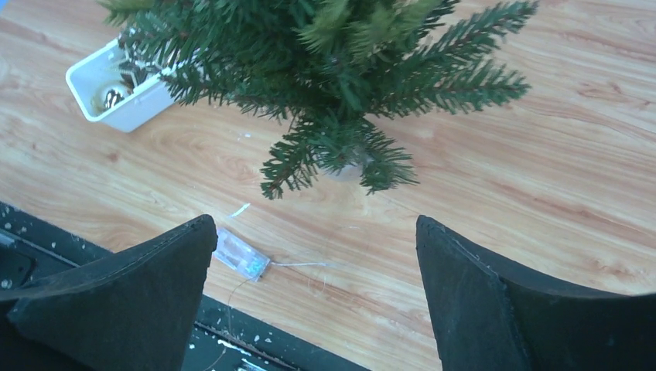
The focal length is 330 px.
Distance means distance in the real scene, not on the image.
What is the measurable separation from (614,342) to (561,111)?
0.484 m

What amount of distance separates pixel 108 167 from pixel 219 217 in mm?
186

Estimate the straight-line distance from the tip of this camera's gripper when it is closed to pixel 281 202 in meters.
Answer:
0.286

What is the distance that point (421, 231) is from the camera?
135mm

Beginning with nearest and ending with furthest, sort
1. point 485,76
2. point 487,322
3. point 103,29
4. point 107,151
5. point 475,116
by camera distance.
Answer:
point 487,322
point 485,76
point 475,116
point 107,151
point 103,29

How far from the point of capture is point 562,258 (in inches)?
15.07

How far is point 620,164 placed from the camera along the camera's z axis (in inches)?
16.01

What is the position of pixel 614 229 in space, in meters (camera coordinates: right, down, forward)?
(0.341, 0.054, 0.387)

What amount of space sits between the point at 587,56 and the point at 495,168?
0.701ft

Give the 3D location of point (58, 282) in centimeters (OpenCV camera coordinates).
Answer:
(-6.2, 2.3, 7.6)

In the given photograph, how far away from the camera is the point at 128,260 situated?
0.092m

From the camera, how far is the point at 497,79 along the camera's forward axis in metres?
0.201

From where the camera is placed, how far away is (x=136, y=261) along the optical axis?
0.092 metres

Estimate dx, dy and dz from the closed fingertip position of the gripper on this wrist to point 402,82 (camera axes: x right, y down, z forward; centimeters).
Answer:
(5.8, -8.6, 7.2)

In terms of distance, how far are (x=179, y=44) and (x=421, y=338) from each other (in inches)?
14.53

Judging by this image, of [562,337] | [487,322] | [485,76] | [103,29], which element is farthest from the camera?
[103,29]

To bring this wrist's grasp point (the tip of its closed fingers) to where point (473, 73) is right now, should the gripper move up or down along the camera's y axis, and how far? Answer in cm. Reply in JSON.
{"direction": "up", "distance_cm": 8.7}

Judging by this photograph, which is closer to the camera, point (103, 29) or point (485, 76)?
point (485, 76)

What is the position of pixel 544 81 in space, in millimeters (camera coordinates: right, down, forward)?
(298, -139, 446)

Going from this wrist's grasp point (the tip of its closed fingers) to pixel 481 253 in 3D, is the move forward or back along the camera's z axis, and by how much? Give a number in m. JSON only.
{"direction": "back", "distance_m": 0.052}

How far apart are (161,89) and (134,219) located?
179mm

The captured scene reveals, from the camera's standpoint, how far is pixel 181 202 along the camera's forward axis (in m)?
0.444

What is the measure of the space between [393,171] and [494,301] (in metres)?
0.114

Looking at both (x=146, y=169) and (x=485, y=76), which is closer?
(x=485, y=76)

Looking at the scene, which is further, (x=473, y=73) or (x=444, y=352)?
(x=473, y=73)

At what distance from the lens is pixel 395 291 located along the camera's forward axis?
1.278 ft

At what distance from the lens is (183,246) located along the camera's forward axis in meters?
0.118
